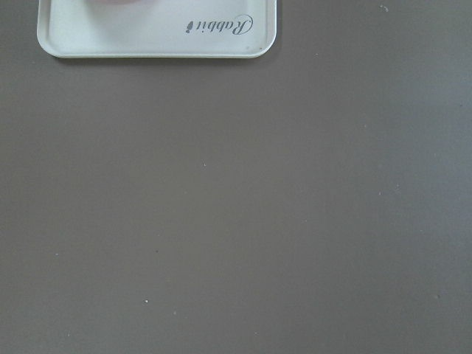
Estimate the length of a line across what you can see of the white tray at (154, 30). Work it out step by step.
Actual size: about 30.8 cm
Opposite edges: (37, 29), (276, 29)
Apparent size = 276 - 37 = 239 px
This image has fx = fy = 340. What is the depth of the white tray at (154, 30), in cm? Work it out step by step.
Depth = focal length * actual size / apparent size = 340 * 30.8 / 239 = 43.8 cm
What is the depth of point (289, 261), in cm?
42.3
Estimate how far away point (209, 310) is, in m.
0.417
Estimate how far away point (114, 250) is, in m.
0.423
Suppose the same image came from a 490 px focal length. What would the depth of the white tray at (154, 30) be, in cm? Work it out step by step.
Depth = focal length * actual size / apparent size = 490 * 30.8 / 239 = 63.1 cm
